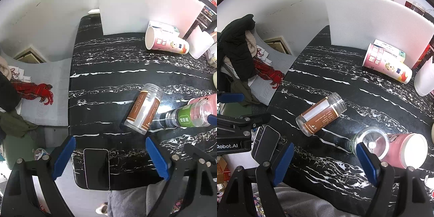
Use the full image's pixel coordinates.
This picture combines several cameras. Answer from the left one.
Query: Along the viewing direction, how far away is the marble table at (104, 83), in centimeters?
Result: 30.7 centimeters
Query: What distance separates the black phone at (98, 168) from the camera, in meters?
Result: 0.265 meters
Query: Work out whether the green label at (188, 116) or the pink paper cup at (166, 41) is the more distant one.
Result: the pink paper cup
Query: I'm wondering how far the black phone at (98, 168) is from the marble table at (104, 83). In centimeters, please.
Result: 25.8 centimeters
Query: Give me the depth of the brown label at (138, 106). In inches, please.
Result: 9.2 inches
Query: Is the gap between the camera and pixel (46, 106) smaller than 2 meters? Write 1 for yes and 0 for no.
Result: 1
